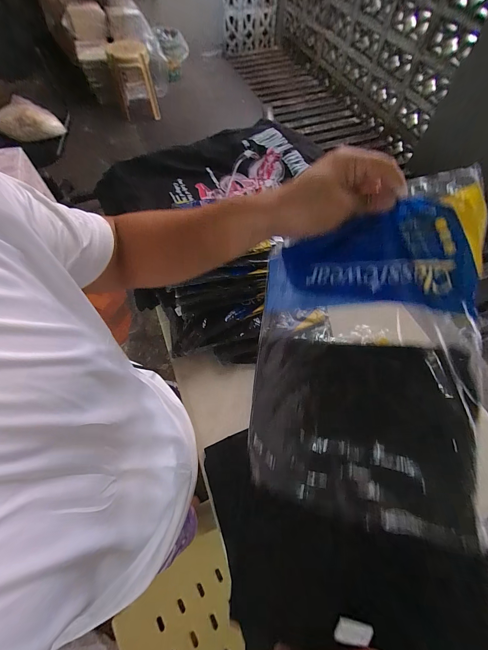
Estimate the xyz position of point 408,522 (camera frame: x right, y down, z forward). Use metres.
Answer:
(0.133, 0.158, 0.211)

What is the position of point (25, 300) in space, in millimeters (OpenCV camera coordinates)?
(-149, -17, 187)

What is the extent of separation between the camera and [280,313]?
303 mm

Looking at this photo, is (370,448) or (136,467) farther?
(136,467)

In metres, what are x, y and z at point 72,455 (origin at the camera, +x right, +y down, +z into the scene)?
(-0.132, 0.100, 0.212)

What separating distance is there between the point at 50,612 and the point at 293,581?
1.015 feet

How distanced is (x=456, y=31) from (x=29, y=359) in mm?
2828

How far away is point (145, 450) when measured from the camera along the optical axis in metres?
0.317

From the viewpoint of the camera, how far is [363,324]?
0.869 feet

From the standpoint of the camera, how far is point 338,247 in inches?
10.77

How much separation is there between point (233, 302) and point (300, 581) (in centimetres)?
46.7

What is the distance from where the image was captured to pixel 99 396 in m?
0.240

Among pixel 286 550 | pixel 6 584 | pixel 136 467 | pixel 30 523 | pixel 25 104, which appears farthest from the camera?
pixel 25 104

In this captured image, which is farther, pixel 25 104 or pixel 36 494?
pixel 25 104

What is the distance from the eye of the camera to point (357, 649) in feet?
0.753

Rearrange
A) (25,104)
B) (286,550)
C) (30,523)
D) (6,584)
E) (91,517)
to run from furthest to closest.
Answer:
1. (25,104)
2. (286,550)
3. (91,517)
4. (30,523)
5. (6,584)

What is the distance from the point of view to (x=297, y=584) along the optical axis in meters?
0.359

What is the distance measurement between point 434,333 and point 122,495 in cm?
33.8

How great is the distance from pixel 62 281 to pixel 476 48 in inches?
106.95

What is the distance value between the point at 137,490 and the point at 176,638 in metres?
0.681

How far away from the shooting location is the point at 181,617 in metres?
0.682

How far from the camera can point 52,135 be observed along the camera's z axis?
1.380 m

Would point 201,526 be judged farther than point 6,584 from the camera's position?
Yes
